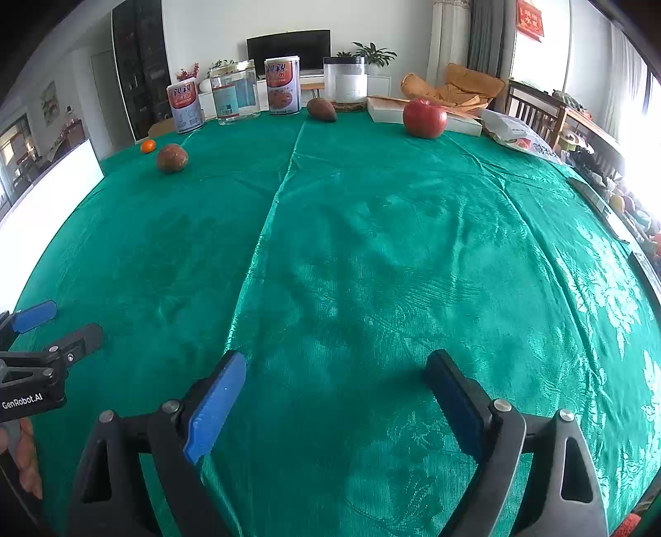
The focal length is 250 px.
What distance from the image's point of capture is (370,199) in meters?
0.199

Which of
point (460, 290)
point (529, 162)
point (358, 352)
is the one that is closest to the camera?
point (358, 352)

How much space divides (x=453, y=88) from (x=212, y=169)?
7.176 feet

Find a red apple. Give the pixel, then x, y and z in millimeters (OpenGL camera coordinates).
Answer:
(424, 117), at (122, 229, -280)

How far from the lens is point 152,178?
25.9cm

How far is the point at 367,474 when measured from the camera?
0.083 m

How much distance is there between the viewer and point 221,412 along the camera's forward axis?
81mm

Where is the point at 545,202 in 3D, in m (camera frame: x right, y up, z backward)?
(0.258, 0.102, -0.222)

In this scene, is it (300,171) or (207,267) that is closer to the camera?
(207,267)

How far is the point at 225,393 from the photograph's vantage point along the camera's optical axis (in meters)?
0.087

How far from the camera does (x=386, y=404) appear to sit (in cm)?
10.3

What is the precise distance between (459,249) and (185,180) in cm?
28.8

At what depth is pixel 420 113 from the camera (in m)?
0.279

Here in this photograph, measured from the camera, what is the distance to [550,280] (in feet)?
0.480

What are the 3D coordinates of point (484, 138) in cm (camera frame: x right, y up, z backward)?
(27.0, 26.4, -34.7)

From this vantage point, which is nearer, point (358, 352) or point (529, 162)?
point (358, 352)

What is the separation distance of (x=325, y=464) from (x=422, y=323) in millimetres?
85

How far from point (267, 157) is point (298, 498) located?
30.1 centimetres
